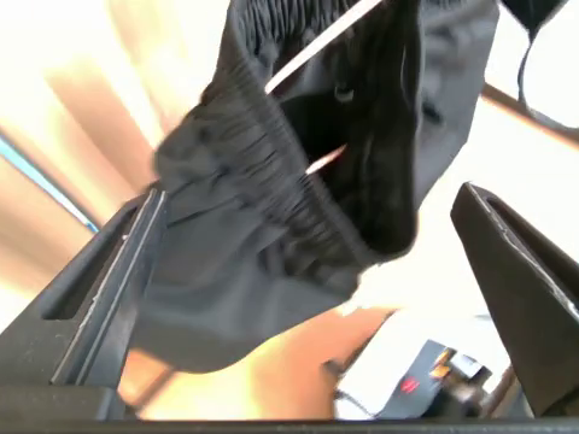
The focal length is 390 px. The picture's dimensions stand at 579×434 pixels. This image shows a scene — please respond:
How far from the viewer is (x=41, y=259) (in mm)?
932

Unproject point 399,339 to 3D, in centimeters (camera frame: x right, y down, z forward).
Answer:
(27.7, 30.8, 98.8)

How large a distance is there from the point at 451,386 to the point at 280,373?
0.49 meters

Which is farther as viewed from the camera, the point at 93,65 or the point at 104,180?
the point at 104,180

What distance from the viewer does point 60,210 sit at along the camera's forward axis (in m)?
0.81

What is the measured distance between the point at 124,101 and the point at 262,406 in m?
0.92

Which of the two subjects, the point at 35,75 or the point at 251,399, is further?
the point at 251,399

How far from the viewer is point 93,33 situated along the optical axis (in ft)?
2.22

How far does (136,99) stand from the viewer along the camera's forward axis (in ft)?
2.91

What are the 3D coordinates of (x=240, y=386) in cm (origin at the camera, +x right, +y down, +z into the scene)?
(-14.9, 51.9, 119.3)

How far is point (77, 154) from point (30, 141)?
143mm

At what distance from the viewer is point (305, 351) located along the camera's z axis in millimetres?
1228

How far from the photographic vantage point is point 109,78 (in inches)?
28.81

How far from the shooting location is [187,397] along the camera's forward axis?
118.2 cm

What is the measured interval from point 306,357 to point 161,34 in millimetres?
971

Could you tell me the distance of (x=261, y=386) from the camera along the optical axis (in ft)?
3.91

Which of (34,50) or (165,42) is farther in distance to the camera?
(165,42)

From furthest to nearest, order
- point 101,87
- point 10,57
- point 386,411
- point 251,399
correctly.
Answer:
point 251,399 > point 386,411 > point 101,87 > point 10,57

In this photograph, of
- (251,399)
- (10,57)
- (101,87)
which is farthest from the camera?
(251,399)

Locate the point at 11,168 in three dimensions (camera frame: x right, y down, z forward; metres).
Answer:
(-0.482, -0.085, 0.666)

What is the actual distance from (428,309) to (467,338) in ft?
0.37

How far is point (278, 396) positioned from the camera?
1.18 metres

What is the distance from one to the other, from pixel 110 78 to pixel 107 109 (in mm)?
82
